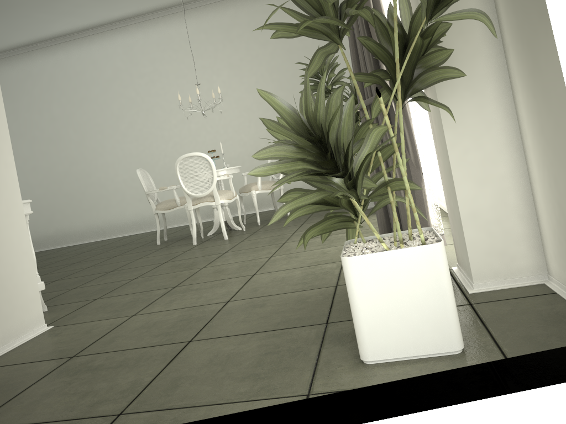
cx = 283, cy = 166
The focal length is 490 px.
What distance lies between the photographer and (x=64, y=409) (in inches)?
66.0

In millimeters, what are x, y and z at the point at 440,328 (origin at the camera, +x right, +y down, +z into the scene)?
(491, 507, 1523)

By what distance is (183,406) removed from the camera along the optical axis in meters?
1.52

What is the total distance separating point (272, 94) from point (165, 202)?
5266mm

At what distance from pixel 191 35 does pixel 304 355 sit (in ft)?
26.4

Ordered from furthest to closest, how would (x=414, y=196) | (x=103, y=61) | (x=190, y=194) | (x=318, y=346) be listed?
(x=103, y=61), (x=190, y=194), (x=414, y=196), (x=318, y=346)

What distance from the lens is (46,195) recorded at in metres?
9.60

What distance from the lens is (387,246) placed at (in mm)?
1711

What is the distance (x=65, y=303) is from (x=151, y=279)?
652mm

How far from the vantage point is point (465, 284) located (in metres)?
2.20

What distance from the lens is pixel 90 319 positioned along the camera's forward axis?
2.94 meters

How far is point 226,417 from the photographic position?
1.61m

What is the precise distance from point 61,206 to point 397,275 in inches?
366

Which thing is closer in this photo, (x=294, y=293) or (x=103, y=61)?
(x=294, y=293)

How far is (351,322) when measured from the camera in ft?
6.56

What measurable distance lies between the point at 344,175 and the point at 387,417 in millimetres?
722

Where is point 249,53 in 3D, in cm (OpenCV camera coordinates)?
(-61, -203, 880)

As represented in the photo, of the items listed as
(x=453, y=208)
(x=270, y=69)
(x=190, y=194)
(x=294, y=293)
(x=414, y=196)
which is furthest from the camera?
(x=270, y=69)

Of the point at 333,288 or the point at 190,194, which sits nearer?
the point at 333,288

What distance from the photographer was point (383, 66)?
2.44 meters

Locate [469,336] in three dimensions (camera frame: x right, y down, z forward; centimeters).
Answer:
(63, 57, 164)

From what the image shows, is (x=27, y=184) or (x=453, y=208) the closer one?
(x=453, y=208)

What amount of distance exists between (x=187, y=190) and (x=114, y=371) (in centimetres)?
379
